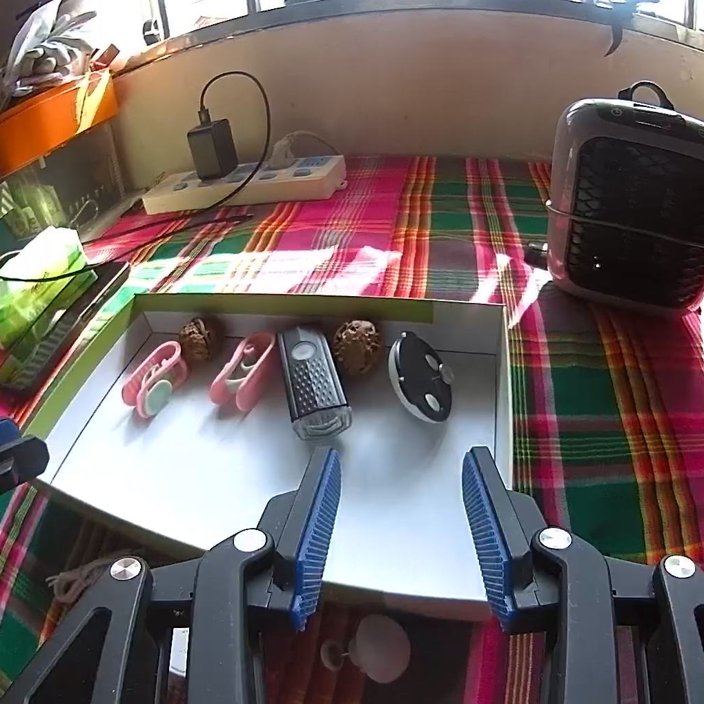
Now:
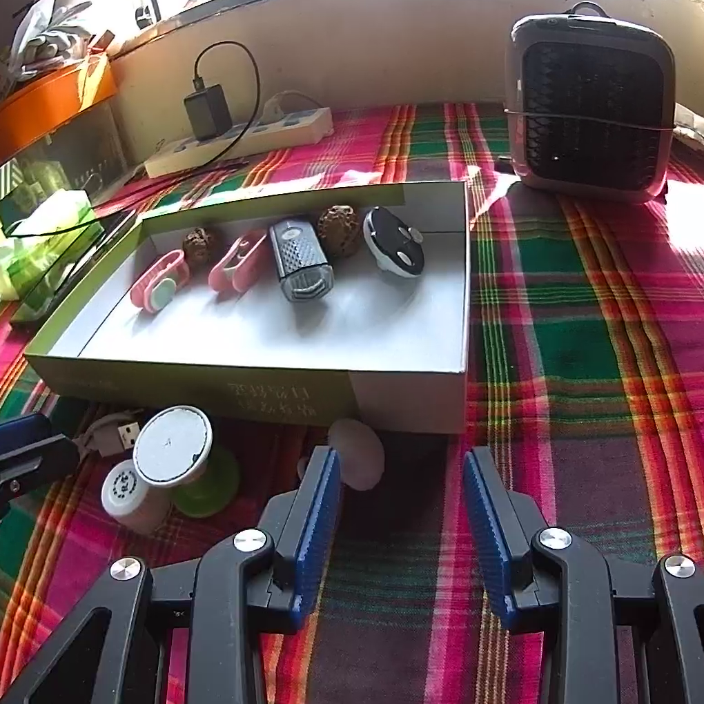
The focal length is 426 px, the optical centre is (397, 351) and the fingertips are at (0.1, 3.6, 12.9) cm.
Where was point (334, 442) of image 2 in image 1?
[359, 645]
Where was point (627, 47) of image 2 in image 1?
[692, 153]
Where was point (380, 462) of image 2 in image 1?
[405, 655]
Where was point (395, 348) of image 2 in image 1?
[422, 519]
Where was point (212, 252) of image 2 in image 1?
[212, 352]
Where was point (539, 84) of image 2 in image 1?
[591, 185]
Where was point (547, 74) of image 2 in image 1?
[602, 174]
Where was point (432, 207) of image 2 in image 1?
[463, 329]
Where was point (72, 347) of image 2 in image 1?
[60, 442]
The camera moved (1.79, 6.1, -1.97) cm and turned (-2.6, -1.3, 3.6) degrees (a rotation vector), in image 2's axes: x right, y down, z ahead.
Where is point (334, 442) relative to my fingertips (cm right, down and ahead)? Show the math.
In image 1: (359, 645)
Lens distortion: too large to triangulate
Estimated depth ≈ 13.9 cm
Right of the camera = (x − centre x) × depth ÷ focal length = (334 − 397) × 13.9 ÷ 426 = -2.1 cm
Down from the camera = (y − centre y) × depth ÷ focal length = (442 − 351) × 13.9 ÷ 426 = 3.0 cm
Offset = (right, down, depth) − fingertips = (-2.1, 3.0, 13.9) − (0.1, 3.6, 12.9) = (-2.2, -0.6, 1.0) cm
Between the fingers? maybe
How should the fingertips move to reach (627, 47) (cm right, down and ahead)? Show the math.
In image 1: (692, 153)
Lens distortion: noticeable, but triangulation still works here
Without the rotation = (692, 153) rotated by (2.6, 1.3, -3.6) degrees = (700, 106)
Parallax in x = 700 − 627 = 73 px
Pixels from centre = 700 − 397 = 303 px
Depth = (focal length × move right − pixels from centre × move ahead) ÷ parallax = (426 × 1.79 − 303 × (-1.97)) ÷ 73 = (762.54 − (-596.91)) ÷ 73 = 1359.45 ÷ 73 = 18.6 cm
Right of the camera ≈ 14.4 cm
Down from the camera ≈ -19.0 cm
Offset = (right, down, depth) − fingertips = (14.4, -19.0, 18.6) − (0.1, 3.6, 12.9) = (14.3, -22.6, 5.7) cm
Between the fingers? no
